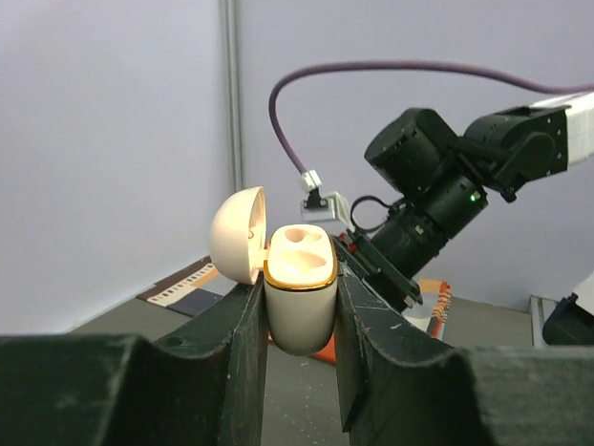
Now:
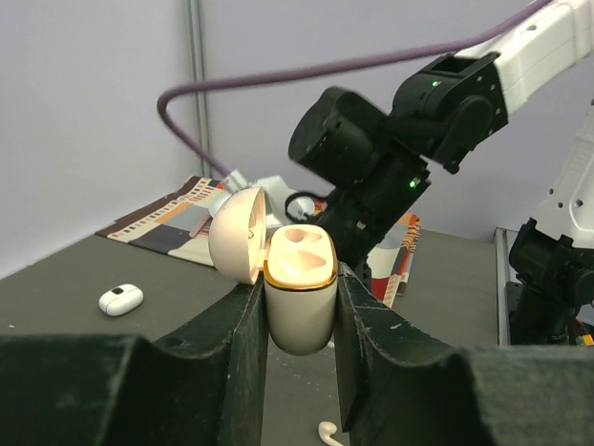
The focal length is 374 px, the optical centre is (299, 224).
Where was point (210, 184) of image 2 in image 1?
hidden
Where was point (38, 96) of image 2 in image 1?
[97, 174]
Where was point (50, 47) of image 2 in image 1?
[110, 131]
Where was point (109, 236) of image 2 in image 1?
[149, 299]
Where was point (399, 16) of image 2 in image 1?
[424, 95]
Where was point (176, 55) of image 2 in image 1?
[217, 130]
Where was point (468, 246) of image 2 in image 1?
[502, 316]
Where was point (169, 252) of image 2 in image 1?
hidden
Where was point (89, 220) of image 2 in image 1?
[131, 282]
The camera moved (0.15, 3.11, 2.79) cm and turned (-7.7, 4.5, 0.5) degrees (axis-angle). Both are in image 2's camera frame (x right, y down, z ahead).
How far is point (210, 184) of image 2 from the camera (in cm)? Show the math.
Match in image 1: hidden, so can't triangulate
Estimated depth ≈ 92.0 cm
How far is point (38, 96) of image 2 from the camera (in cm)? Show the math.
Match in image 1: (97, 174)
Lens distortion: small
Corrected for the turn = (97, 174) rotated by (7.7, -4.5, -0.5) degrees = (50, 120)
Shift in y = 120 − 96 = 24 px
Pixels from centre = 120 − 224 = -104 px
Depth = (focal length × move down − pixels from centre × move ahead) ÷ shift = (374 × 3.11 − (-104) × 2.79) ÷ 24 = (1163.14 − (-290.16)) ÷ 24 = 1453.3 ÷ 24 = 60.6 cm
